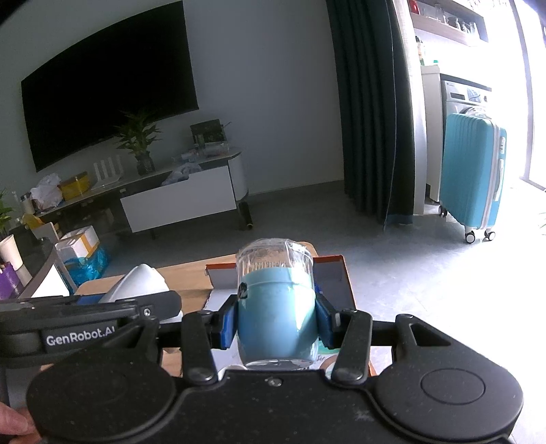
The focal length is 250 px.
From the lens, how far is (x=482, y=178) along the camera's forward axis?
32.97 inches

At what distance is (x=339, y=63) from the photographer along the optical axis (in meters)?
1.178

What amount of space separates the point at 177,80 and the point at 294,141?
2.703 ft

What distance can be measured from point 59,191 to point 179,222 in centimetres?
89.8

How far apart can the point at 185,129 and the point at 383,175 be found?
3.811 feet

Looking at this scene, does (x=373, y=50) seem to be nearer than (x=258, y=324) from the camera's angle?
No

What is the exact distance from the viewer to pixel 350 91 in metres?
1.212

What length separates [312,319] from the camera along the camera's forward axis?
11.3 cm

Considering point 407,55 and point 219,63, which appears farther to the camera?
point 219,63

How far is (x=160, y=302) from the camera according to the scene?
0.143 m

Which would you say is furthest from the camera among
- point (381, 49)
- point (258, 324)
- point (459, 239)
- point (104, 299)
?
point (459, 239)

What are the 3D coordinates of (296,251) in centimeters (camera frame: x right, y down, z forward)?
(1.1, 0.5, 13.4)

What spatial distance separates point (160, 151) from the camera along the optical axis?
1.423 meters

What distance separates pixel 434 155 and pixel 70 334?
168.1cm

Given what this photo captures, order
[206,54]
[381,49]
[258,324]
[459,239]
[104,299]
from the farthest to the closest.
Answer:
1. [206,54]
2. [459,239]
3. [381,49]
4. [104,299]
5. [258,324]

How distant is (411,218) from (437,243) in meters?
0.194

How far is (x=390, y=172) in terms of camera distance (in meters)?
1.063

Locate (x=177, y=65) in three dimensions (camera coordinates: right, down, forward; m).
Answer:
(-0.575, -1.021, 1.147)

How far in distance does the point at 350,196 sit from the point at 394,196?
1.398 feet

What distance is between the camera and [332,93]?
136.1 centimetres

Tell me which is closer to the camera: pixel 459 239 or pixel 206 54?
pixel 459 239

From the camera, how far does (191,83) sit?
1.226 meters

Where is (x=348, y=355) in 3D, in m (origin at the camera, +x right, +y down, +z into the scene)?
(0.020, 0.032, 0.065)
